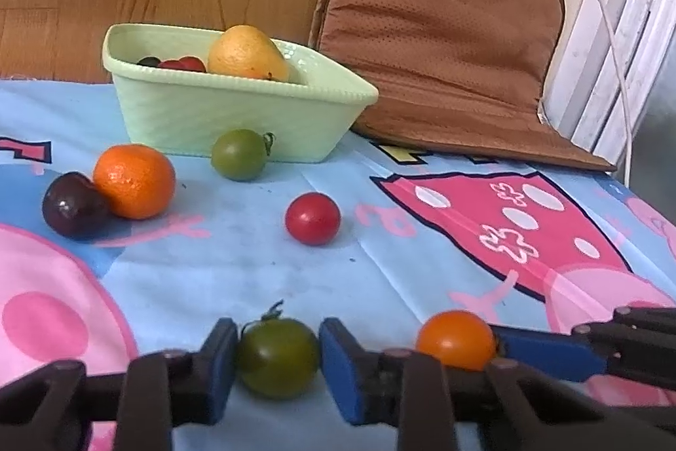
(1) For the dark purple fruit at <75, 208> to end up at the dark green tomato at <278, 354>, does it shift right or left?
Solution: right
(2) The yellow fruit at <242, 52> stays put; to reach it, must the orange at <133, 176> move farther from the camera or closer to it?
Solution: farther
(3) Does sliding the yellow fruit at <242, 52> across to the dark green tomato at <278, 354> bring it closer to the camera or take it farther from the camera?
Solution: closer
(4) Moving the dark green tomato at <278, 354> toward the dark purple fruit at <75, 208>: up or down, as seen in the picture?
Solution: up
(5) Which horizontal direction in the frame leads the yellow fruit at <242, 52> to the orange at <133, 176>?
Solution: left
